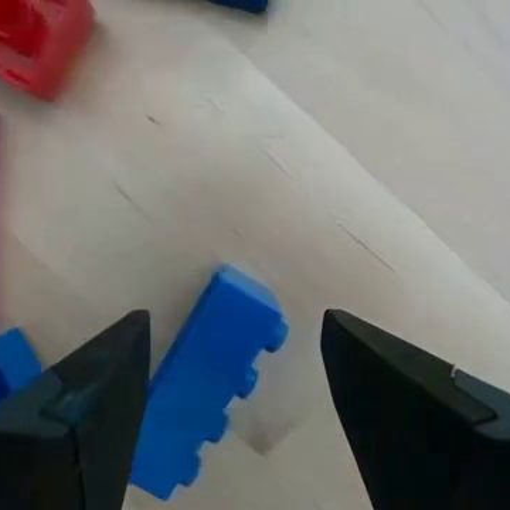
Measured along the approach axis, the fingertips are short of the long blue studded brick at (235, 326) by 0.02 m.
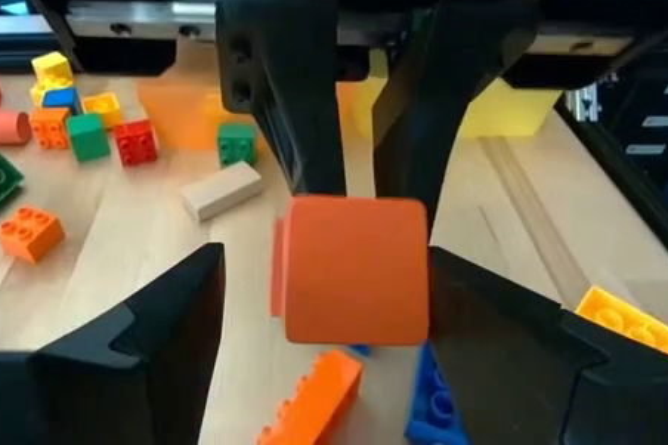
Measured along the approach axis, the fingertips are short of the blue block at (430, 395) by 0.10 m.
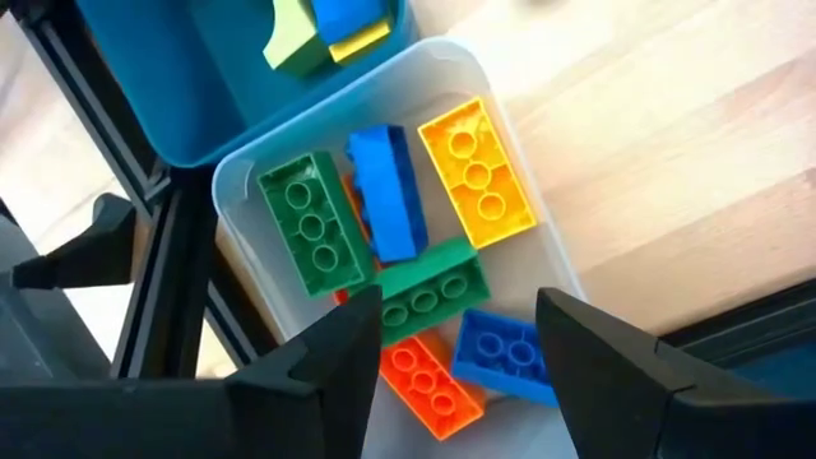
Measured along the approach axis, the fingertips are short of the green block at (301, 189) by 0.09 m.
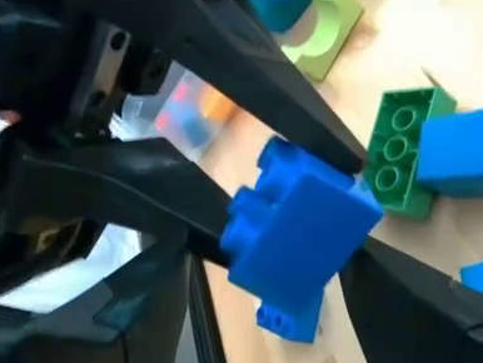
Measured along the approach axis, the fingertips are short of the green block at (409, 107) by 0.11 m.
